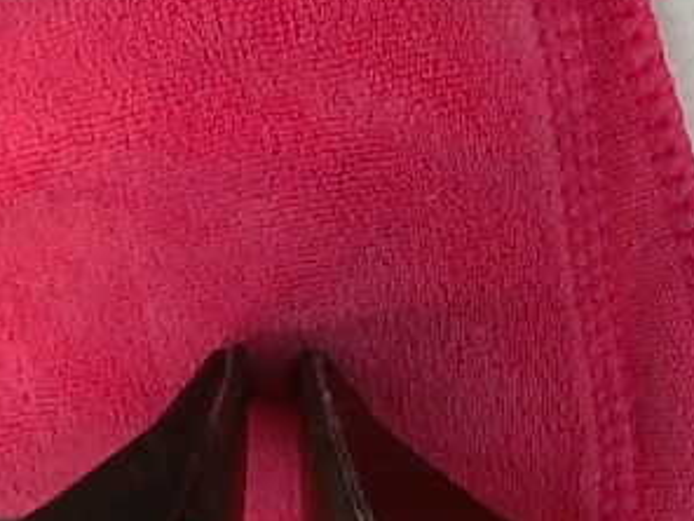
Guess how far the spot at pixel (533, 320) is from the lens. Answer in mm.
139 mm
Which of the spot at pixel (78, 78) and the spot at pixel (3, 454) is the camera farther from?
the spot at pixel (3, 454)
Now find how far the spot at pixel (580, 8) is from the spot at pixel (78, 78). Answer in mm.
73 mm
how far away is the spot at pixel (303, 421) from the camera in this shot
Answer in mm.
136 mm
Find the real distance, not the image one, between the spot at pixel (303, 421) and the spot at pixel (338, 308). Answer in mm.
19 mm
